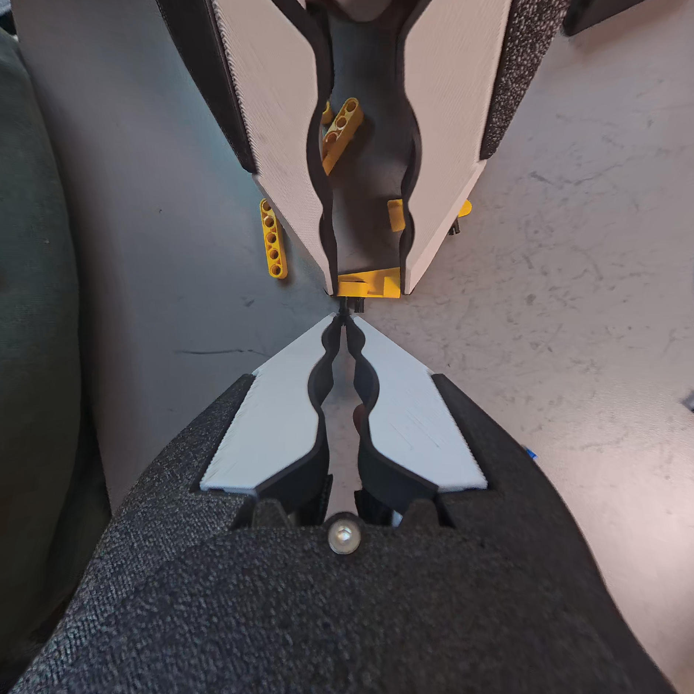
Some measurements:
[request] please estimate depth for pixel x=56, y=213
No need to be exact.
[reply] 6 inches
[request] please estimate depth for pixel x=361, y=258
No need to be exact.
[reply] 6 inches
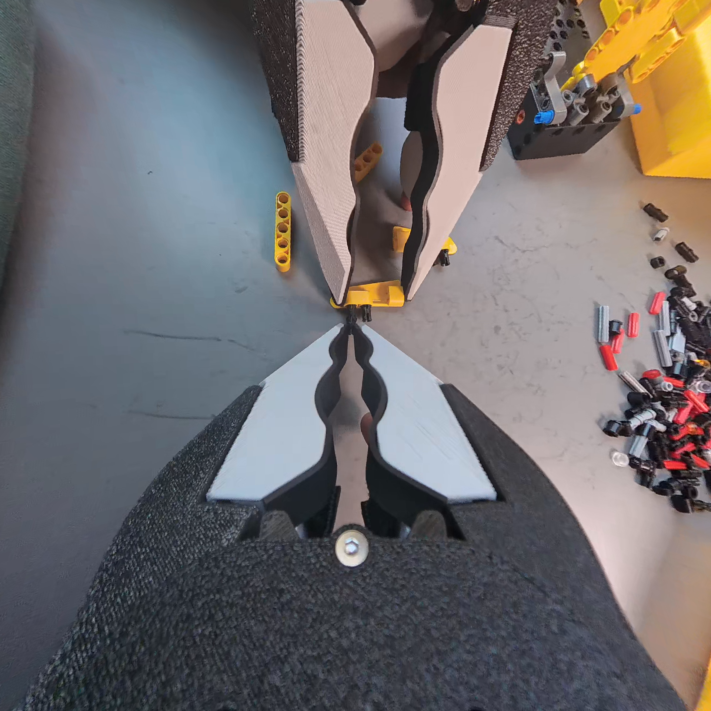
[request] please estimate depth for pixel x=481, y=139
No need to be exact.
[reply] 5 inches
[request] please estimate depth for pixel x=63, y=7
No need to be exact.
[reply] 6 inches
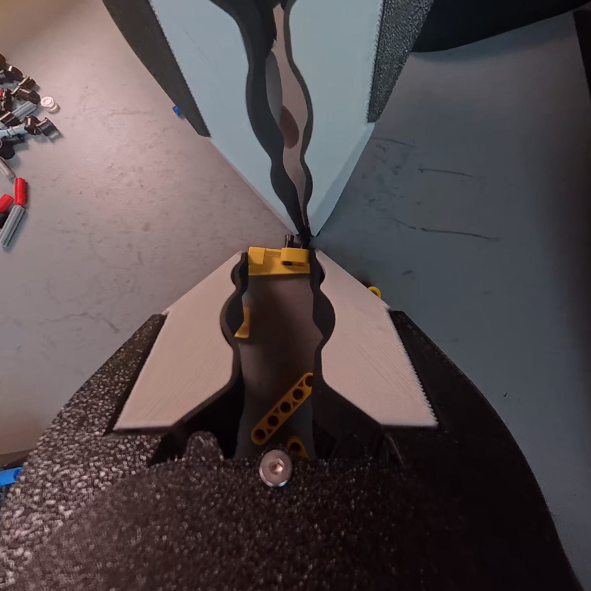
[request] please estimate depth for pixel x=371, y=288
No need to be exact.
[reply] 6 inches
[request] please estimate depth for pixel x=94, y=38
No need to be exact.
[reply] 7 inches
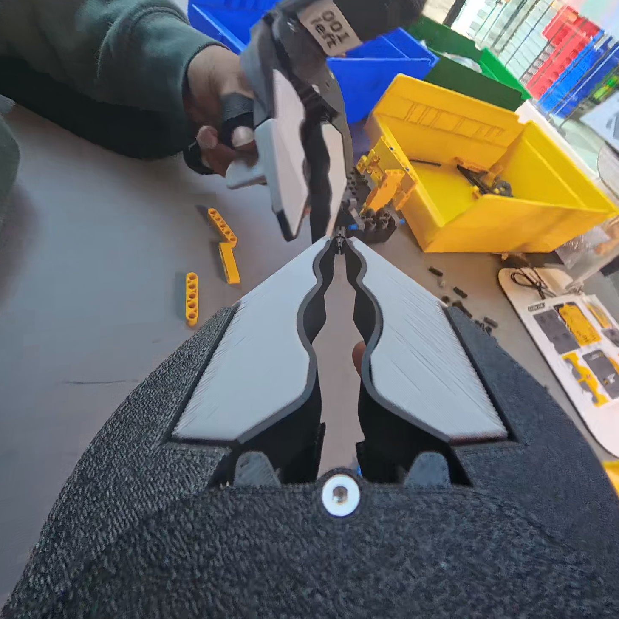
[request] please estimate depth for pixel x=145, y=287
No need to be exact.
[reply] 10 inches
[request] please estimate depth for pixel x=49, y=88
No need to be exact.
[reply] 11 inches
